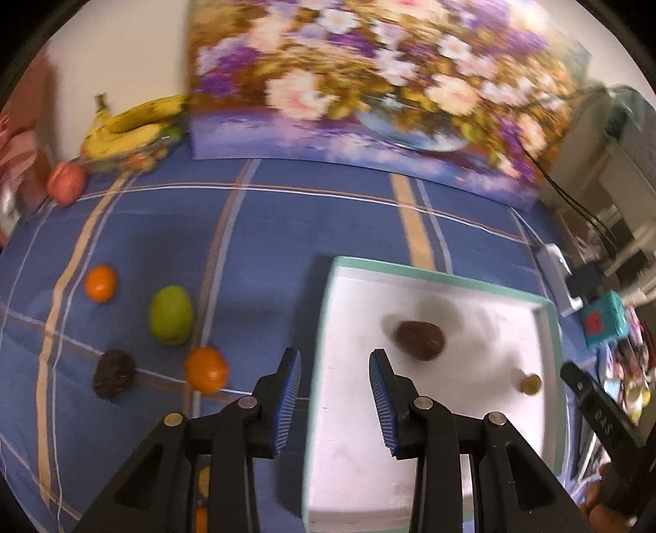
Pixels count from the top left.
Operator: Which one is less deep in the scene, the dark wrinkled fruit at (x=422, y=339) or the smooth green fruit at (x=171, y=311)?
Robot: the smooth green fruit
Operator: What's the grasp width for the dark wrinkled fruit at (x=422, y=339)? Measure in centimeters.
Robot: 3.2cm
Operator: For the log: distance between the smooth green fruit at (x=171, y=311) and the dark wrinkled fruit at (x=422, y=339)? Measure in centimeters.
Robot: 20.4cm
